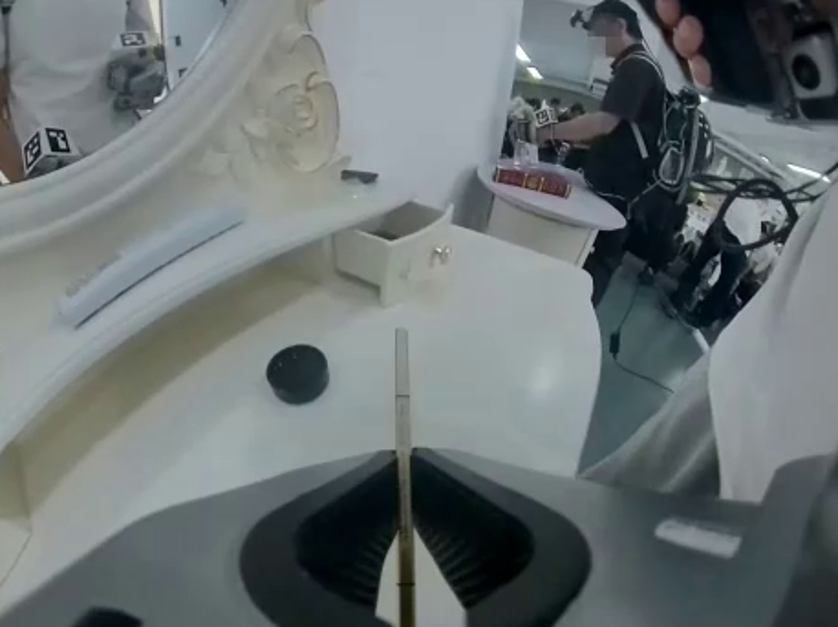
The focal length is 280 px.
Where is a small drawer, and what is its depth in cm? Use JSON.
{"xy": [394, 251], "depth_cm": 27.4}
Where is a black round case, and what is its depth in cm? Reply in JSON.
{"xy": [295, 371], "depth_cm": 21.3}
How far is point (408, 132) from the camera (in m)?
0.579
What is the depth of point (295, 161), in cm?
32.2
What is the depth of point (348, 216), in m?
0.279
